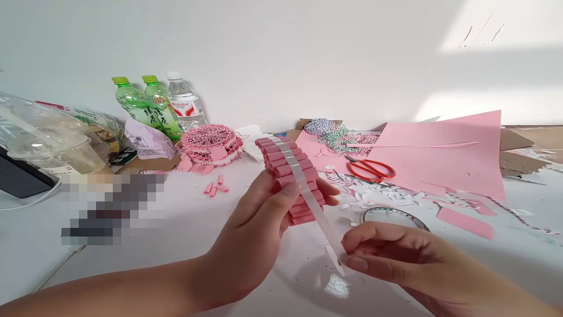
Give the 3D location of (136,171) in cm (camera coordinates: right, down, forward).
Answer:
(-33.0, 3.8, 36.2)

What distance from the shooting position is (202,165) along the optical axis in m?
0.366

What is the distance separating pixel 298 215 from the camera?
0.142m

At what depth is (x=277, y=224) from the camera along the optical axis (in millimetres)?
103

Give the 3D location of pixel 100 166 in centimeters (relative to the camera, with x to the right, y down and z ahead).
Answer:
(-35.0, 2.0, 30.3)

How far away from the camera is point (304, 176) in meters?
0.136

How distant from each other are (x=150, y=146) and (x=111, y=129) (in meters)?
0.145

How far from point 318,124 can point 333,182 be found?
0.769ft

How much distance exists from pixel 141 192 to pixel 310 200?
1.059 ft

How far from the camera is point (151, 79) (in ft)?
1.283

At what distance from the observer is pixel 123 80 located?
0.390m

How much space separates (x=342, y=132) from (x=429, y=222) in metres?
0.334

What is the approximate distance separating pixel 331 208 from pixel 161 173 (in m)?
0.363

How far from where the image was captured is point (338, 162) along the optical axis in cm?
39.9

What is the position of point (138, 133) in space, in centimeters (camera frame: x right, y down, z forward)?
(-30.3, -6.9, 34.5)

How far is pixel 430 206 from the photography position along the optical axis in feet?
0.971

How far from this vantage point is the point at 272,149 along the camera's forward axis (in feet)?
0.479
